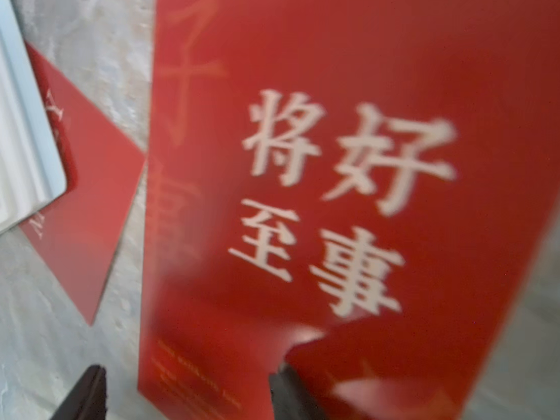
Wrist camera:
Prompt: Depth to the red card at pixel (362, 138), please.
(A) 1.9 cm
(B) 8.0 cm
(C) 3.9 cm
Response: B

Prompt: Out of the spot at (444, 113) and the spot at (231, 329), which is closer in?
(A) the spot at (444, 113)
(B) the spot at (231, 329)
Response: A

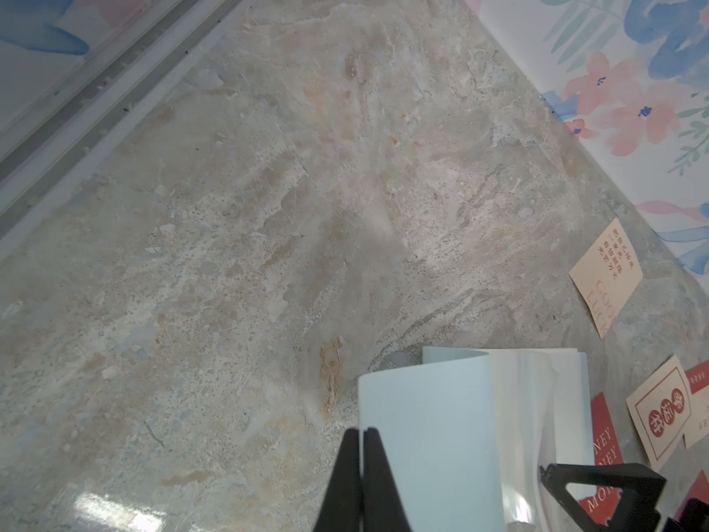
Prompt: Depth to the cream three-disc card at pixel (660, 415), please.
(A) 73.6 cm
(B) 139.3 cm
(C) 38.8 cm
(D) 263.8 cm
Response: C

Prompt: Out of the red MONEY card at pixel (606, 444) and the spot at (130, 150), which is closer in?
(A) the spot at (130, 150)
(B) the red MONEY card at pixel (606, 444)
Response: A

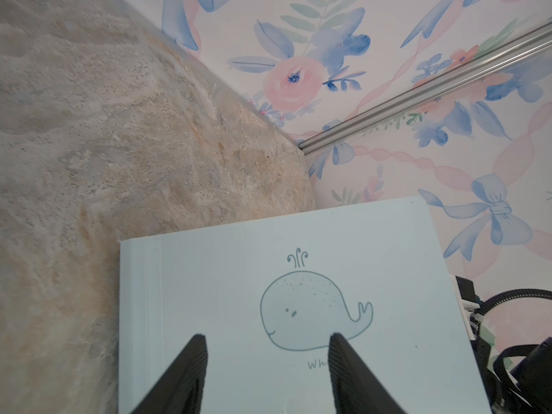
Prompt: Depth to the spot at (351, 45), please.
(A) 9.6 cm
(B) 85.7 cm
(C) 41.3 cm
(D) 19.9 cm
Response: C

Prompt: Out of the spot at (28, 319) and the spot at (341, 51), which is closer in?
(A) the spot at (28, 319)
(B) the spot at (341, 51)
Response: A

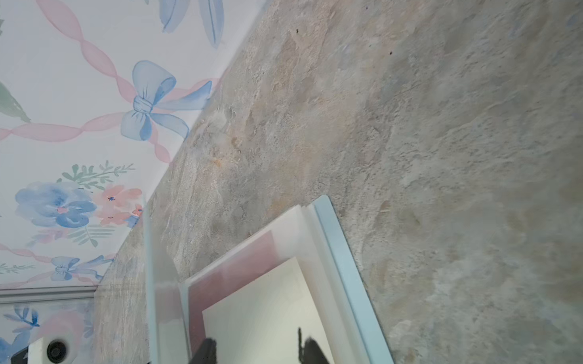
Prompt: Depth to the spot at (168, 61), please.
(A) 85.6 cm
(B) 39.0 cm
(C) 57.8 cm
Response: B

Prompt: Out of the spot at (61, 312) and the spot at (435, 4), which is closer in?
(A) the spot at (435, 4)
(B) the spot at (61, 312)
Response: A

